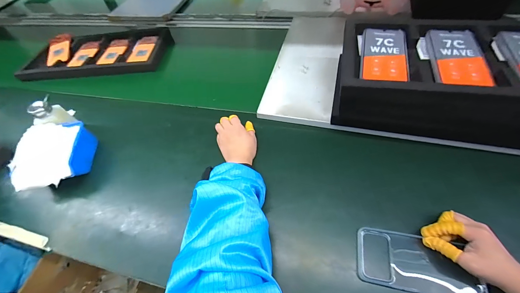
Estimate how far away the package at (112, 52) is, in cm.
78.8
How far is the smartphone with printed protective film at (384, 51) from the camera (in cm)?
42.0
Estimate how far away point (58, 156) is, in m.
0.452
